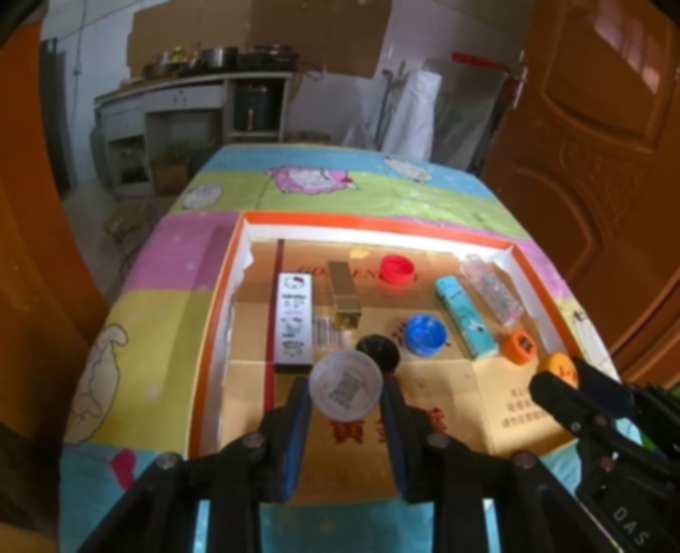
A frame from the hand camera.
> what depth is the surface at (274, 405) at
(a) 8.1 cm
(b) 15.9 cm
b
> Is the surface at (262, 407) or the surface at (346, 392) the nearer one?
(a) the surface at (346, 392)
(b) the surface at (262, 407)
a
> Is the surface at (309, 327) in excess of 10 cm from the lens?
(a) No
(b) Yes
b
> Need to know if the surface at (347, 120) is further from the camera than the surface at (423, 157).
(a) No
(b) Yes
b
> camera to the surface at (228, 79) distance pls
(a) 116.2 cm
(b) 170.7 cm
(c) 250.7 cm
a
